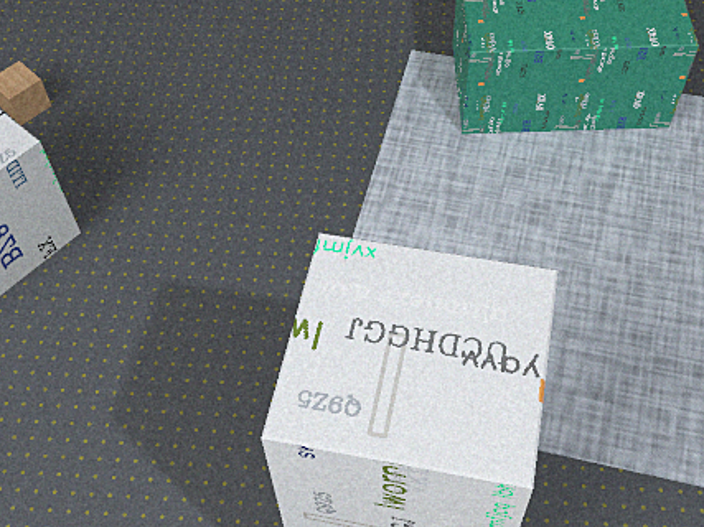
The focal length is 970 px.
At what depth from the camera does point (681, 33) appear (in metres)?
0.511

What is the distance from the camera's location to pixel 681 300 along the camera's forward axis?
0.494m

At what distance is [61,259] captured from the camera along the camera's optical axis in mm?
520

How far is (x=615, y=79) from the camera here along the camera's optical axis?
526 millimetres

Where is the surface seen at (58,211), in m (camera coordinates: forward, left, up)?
(0.505, 0.153, 0.027)

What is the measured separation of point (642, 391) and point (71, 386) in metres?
0.278

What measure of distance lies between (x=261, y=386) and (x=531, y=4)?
0.251 m

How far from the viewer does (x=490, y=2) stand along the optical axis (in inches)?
20.81

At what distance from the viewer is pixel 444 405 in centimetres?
25.3

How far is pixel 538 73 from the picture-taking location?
1.709 feet

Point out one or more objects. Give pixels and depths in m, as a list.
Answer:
- box (571, 43): 0.509 m
- block (20, 93): 0.560 m

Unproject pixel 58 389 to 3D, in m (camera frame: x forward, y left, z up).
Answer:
(0.476, 0.144, -0.062)

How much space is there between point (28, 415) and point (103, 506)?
0.205 feet

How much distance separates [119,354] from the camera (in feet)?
1.595
